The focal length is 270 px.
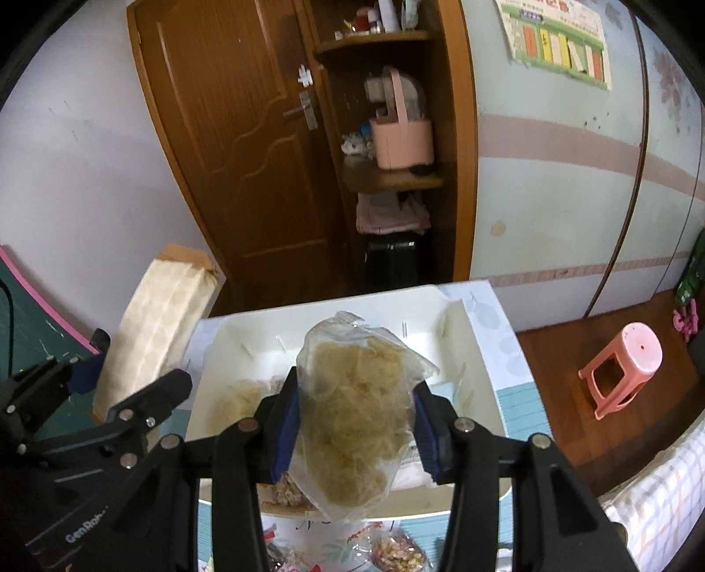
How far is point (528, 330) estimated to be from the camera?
1.046 meters

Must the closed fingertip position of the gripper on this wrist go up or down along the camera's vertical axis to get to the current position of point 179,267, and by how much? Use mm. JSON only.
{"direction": "up", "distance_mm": 57}

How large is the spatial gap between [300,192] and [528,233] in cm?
104.0

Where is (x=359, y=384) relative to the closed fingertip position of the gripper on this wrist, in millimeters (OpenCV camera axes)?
(1, -6, -31)

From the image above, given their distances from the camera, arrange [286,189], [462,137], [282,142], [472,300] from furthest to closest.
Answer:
[286,189] > [282,142] > [462,137] > [472,300]

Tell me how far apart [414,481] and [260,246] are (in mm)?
1486

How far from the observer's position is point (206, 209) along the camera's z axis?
4.205 ft

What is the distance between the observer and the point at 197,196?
3.999 ft

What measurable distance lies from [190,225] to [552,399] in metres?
1.938

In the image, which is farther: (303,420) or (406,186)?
(406,186)

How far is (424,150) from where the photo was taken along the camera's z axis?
67.5 cm

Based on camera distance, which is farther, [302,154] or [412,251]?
[302,154]

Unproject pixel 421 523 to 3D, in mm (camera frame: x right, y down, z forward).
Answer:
(70, 225, 200)

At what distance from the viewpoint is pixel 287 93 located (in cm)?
88.3

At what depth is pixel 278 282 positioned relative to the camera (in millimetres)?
1589

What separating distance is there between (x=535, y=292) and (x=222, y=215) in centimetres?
157.1

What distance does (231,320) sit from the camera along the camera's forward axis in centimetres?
33.7

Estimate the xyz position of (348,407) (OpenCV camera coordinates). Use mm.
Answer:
(-2, 38, 94)

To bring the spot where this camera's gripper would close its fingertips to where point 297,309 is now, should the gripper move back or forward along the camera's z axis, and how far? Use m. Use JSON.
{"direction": "forward", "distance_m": 0.203}

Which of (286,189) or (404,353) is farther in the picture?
(286,189)

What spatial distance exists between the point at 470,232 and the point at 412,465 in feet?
2.111

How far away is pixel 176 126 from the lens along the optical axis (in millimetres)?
915

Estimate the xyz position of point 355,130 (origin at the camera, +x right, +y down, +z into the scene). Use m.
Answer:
(0.010, -0.760, 1.011)

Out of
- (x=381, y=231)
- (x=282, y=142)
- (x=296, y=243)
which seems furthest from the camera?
(x=296, y=243)

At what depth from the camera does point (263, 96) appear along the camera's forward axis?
882 mm

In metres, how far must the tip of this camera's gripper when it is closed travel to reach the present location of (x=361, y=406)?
0.036

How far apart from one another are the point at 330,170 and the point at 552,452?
4.318 ft
